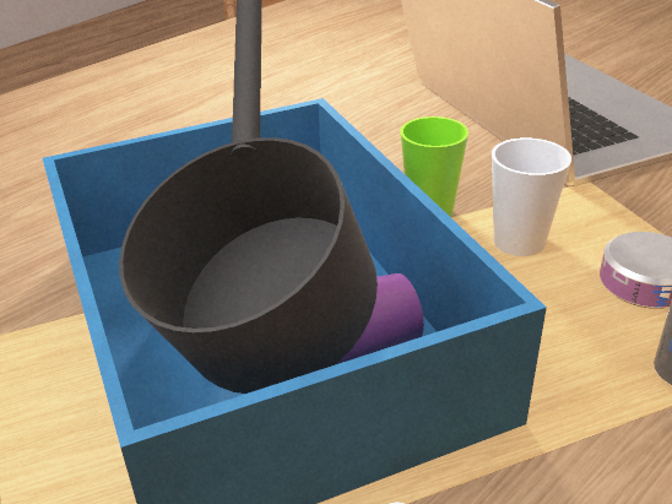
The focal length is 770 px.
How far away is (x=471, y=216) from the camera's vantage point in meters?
0.860

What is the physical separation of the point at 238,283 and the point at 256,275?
1.7 cm

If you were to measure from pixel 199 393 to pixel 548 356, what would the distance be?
0.304 meters

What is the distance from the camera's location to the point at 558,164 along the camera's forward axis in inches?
30.53

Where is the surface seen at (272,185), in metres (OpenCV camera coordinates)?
(-0.051, -0.053, 0.618)

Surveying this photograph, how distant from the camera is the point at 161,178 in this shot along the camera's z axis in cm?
80.1

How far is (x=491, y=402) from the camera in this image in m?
0.575

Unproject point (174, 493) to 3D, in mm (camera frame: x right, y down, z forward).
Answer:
(-103, 154, 486)

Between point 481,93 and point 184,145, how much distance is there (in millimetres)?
410

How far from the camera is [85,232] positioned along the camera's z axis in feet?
2.616

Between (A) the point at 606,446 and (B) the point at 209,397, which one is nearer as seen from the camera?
(A) the point at 606,446

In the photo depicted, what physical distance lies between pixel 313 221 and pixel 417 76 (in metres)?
0.618

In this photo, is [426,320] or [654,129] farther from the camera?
[654,129]

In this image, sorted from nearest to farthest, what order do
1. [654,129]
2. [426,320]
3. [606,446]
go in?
1. [606,446]
2. [426,320]
3. [654,129]

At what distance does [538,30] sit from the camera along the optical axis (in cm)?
79.9

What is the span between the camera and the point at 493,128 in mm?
1011

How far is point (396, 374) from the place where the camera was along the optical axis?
51.3 centimetres
